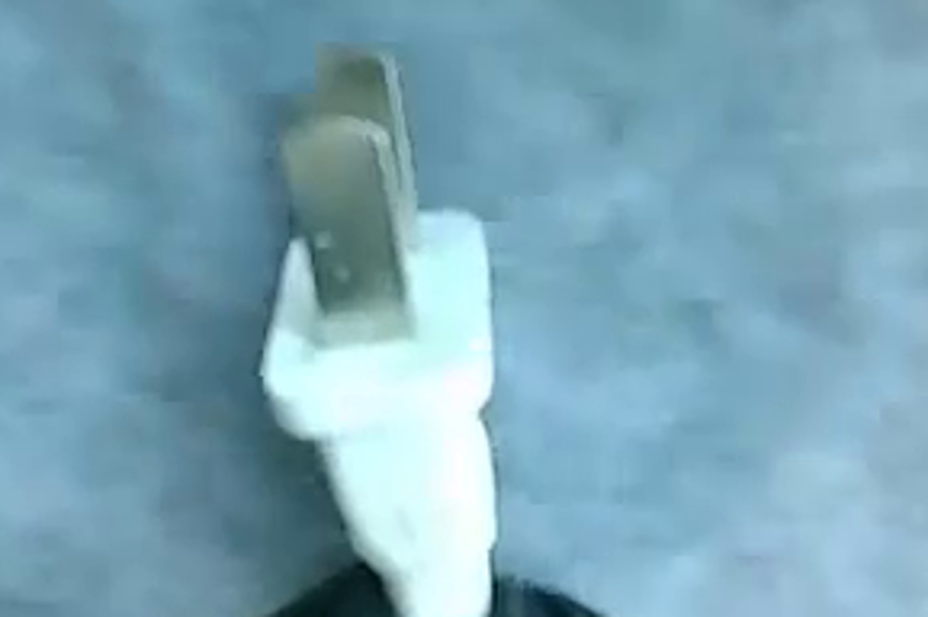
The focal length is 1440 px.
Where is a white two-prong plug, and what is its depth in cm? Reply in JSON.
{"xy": [380, 326], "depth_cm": 9.2}
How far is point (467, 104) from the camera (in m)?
0.105
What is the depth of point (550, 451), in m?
0.115
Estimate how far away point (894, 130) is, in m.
0.107
